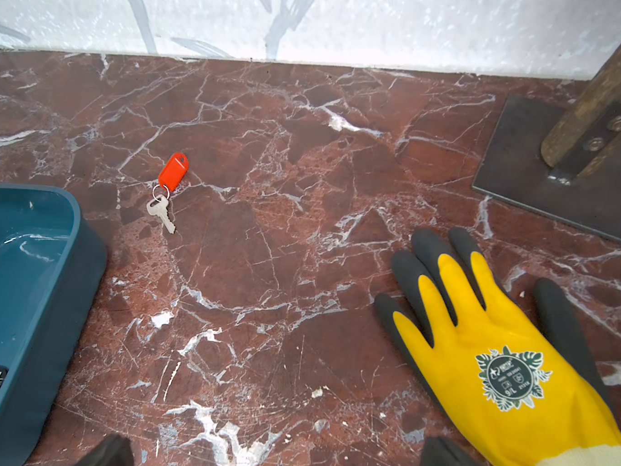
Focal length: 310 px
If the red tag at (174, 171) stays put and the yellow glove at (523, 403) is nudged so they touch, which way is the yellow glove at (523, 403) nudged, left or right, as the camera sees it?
left
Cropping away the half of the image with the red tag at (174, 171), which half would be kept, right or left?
right
